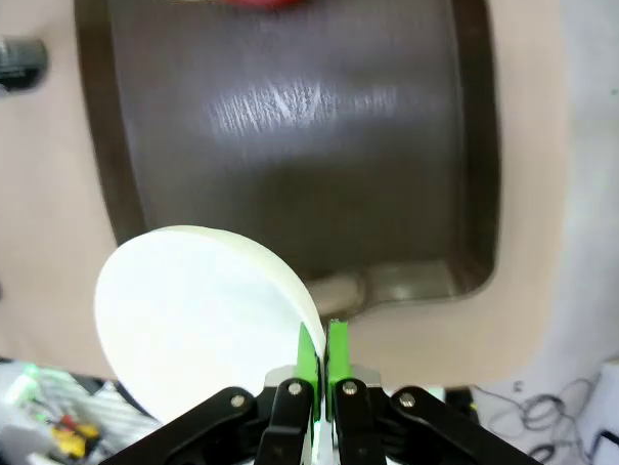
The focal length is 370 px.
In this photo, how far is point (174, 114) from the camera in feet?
0.83

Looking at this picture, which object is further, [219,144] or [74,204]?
[74,204]

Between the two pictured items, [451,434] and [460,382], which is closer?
[451,434]

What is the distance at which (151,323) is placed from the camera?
0.529 ft

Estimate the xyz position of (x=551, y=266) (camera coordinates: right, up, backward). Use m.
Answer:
(0.200, -0.027, -0.261)

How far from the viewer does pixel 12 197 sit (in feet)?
0.99

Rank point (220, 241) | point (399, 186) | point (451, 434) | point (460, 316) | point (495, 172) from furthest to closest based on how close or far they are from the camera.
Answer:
point (460, 316), point (399, 186), point (495, 172), point (220, 241), point (451, 434)

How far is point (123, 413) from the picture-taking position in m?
0.64

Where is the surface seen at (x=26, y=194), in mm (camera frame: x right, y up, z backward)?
(-288, 41, -299)

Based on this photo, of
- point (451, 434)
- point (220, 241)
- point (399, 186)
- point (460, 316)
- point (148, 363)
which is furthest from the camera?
point (460, 316)

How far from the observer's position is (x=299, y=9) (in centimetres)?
21.8

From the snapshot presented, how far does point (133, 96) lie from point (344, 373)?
253 millimetres

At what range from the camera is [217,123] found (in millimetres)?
253

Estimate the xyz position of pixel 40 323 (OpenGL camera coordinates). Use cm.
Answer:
(-33.4, -10.9, -36.5)

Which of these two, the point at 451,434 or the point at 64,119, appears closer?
the point at 451,434

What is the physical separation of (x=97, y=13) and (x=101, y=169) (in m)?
0.13

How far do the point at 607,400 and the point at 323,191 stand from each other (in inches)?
74.80

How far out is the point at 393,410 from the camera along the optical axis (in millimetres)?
92

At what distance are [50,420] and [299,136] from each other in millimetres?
865

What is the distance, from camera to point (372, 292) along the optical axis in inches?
10.75

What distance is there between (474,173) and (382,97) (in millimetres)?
83

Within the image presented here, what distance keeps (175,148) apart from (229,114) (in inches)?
1.99

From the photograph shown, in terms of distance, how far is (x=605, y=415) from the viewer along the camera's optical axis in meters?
1.22
